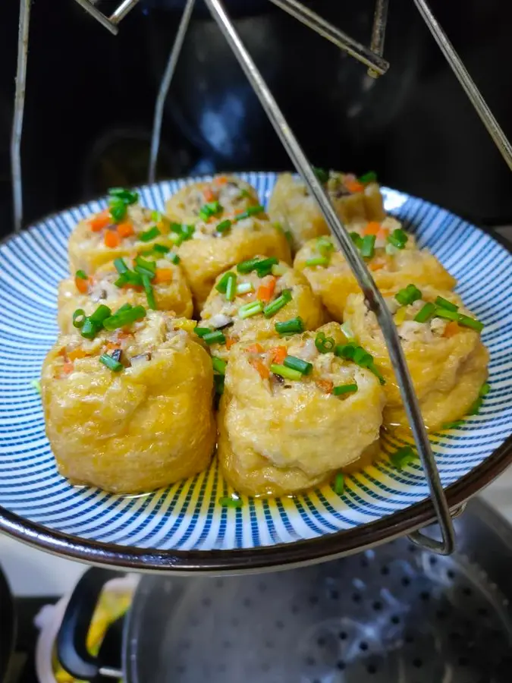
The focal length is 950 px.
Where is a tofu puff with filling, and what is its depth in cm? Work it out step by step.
Position in the image: (130, 404)
Edges: (58, 461), (205, 350)
Apparent span = √((205 − 58)² + (461 − 350)²) = 184 px
Physical span ≈ 5.2 cm
Distance = focal length × physical span / apparent span = 950 × 5.2 / 184 = 26.8 cm
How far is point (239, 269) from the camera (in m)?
0.319
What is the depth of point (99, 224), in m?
0.349
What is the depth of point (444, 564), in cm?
31.6
